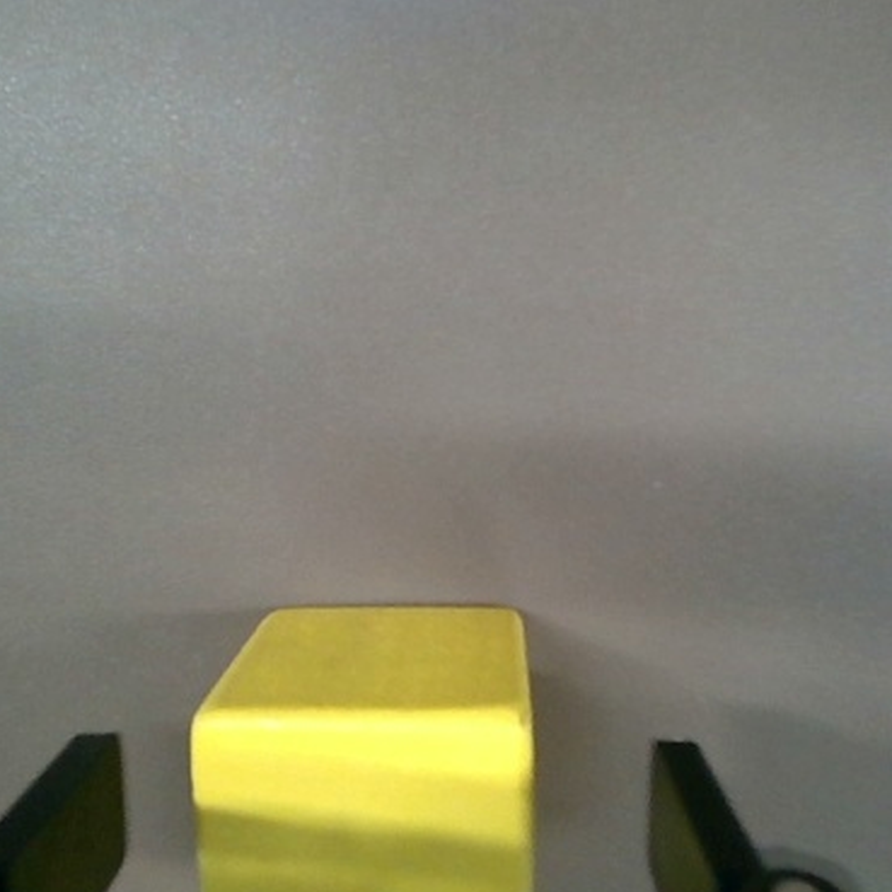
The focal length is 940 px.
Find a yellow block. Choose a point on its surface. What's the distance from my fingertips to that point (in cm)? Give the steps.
Where the fingertips would meet: pixel (396, 767), depth ≈ 16.4 cm
Yellow block: pixel (363, 738), depth ≈ 13.6 cm
Forward = object depth − fingertip depth = 13.6 − 16.4 = -2.8 cm
Right of the fingertips ≈ -0.3 cm
Down from the fingertips ≈ -1.4 cm
Distance = √(forward² + right² + down²) = √((-2.8)² + (-0.3)² + (-1.4)²) = 3.1 cm
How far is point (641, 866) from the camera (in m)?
0.187
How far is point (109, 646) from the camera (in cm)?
18.6
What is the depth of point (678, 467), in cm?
17.7
